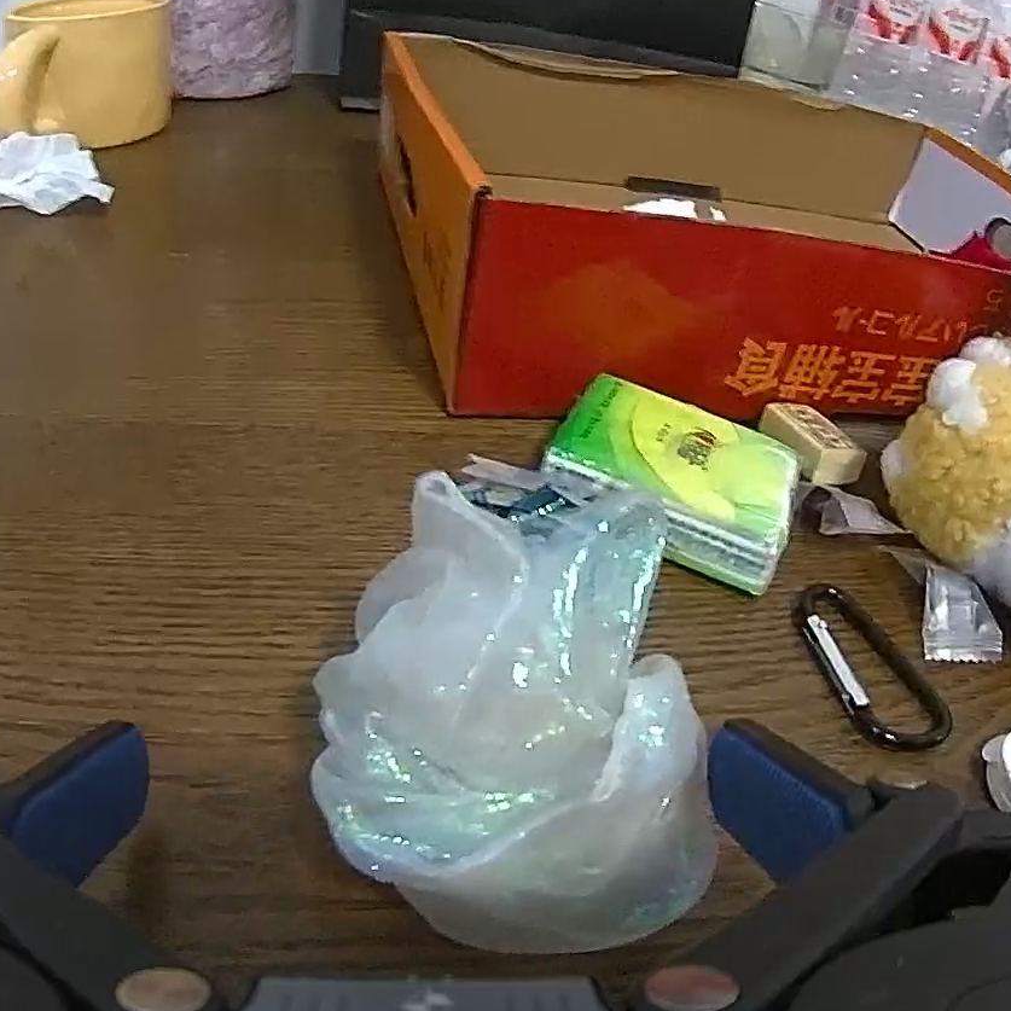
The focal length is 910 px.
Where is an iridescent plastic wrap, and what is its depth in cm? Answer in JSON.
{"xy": [505, 768], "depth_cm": 12.4}
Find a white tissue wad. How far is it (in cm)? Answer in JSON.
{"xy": [42, 174], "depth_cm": 37.0}
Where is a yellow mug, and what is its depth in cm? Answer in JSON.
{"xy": [82, 65], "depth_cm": 40.5}
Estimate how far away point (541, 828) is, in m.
0.121
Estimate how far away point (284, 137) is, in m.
0.471
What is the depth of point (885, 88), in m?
0.596
